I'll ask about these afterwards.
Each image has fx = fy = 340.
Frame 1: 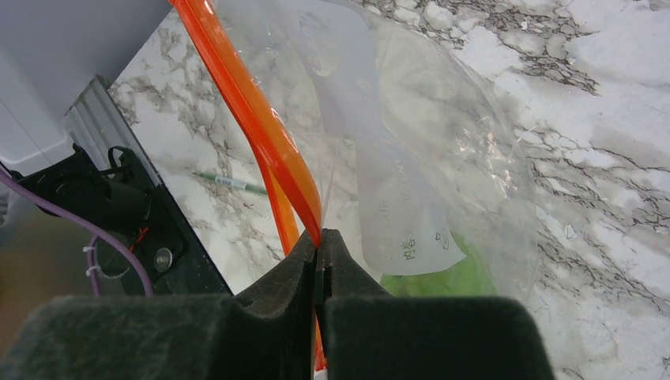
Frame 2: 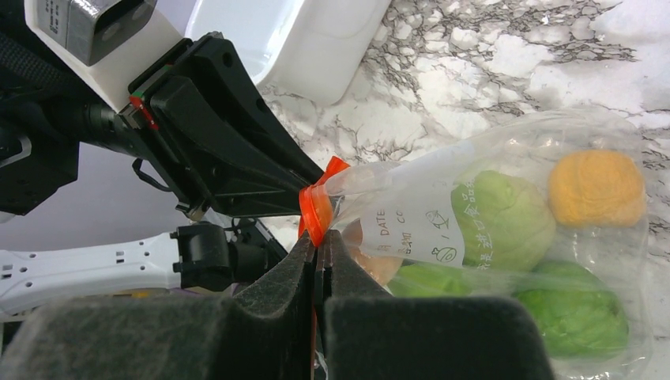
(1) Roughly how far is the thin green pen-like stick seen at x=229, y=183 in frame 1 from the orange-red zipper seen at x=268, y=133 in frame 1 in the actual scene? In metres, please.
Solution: 0.324
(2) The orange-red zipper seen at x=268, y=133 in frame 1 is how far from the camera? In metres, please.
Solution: 0.107
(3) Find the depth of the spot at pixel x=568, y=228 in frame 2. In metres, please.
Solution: 0.255
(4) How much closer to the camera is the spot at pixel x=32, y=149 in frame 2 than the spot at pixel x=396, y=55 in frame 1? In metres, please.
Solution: 0.145
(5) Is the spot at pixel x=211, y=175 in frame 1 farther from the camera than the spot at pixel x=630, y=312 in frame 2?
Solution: yes
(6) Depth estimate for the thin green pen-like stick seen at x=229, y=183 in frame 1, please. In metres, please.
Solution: 0.412
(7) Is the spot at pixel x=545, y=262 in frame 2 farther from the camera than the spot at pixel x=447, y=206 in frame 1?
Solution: no
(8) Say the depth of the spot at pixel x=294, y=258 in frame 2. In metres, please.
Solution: 0.106
